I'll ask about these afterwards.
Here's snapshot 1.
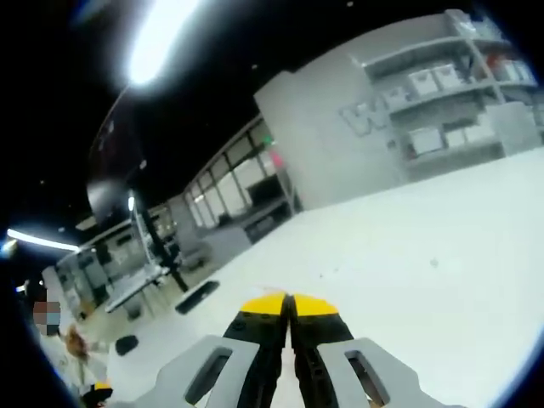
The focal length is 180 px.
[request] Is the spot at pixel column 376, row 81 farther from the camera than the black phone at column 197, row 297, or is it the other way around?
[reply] the spot at pixel column 376, row 81
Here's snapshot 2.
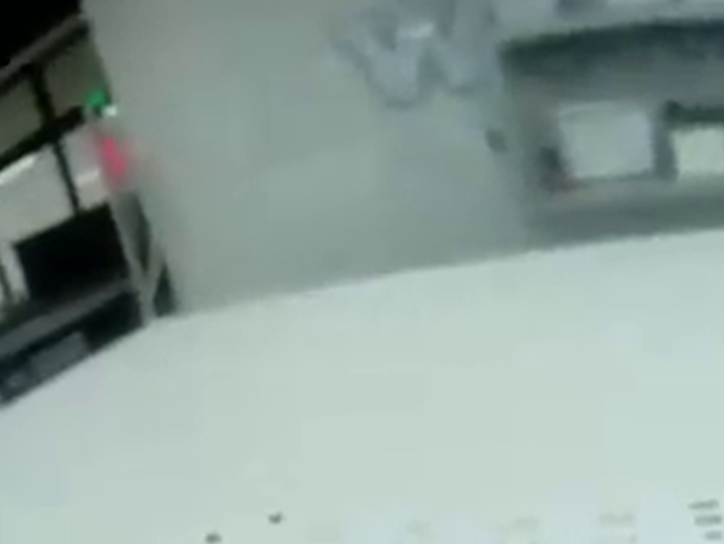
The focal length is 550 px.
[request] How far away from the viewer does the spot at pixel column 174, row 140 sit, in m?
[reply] It's roughly 2.40 m from the lens.
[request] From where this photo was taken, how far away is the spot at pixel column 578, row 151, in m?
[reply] Estimated at 1.94 m.
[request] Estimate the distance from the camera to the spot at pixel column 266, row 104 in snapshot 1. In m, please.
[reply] Maybe 2.49 m.
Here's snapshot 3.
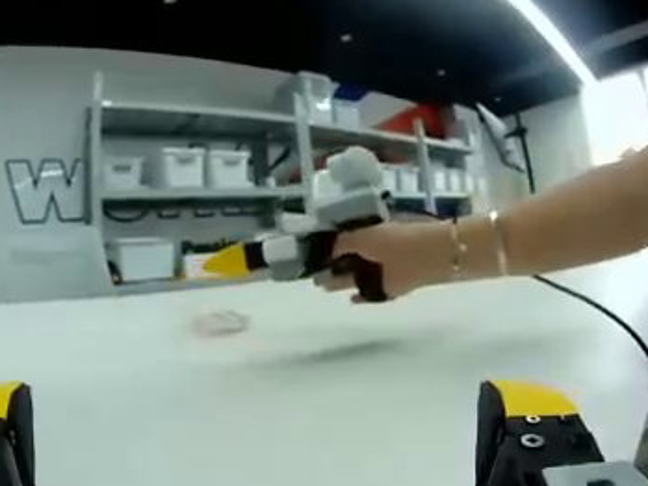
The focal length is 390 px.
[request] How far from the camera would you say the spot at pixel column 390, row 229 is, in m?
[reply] 0.36 m or so.
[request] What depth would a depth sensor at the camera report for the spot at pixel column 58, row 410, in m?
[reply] I'd say 0.21 m.
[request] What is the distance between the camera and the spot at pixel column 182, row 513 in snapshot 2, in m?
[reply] Depth: 0.28 m.
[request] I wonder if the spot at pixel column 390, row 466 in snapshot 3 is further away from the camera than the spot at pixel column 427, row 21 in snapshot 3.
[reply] No
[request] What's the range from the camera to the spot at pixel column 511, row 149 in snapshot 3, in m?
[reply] The depth is 2.13 m.
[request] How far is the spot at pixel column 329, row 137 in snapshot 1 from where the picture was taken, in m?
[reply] Somewhere near 2.31 m.
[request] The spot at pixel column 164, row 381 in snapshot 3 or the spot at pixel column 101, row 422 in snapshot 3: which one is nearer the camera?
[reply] Closer: the spot at pixel column 101, row 422 in snapshot 3
